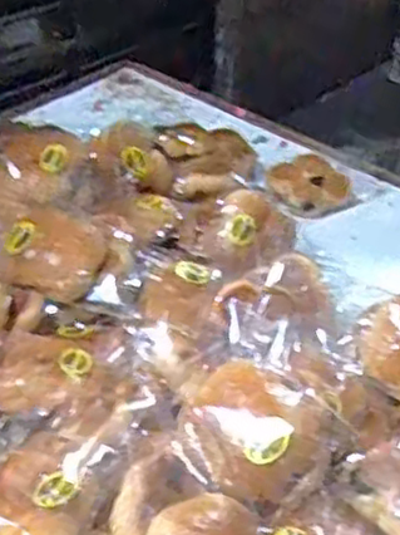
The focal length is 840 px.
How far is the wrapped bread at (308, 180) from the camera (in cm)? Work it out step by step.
Opposite edges: (265, 182), (351, 183)
True span ≈ 13.4 cm
Span in pixels = √((351 - 265)² + (183 - 182)²) = 86 px
Depth = focal length · true span / span in pixels = 840 · 13.4 / 86 = 130.9 cm
